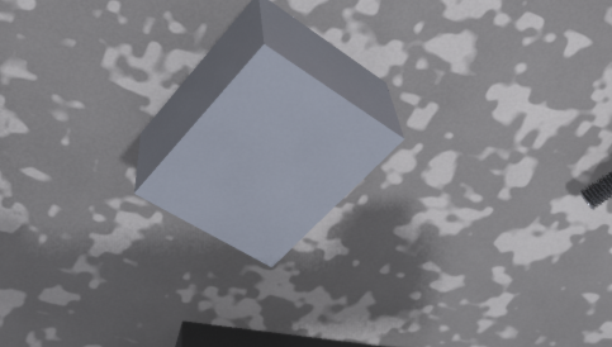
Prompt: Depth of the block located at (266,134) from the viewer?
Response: about 0.170m

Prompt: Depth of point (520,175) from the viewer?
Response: about 0.212m

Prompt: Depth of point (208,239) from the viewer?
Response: about 0.215m

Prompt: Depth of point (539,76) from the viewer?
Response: about 0.194m

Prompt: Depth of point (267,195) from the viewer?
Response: about 0.180m

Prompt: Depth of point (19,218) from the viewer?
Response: about 0.205m

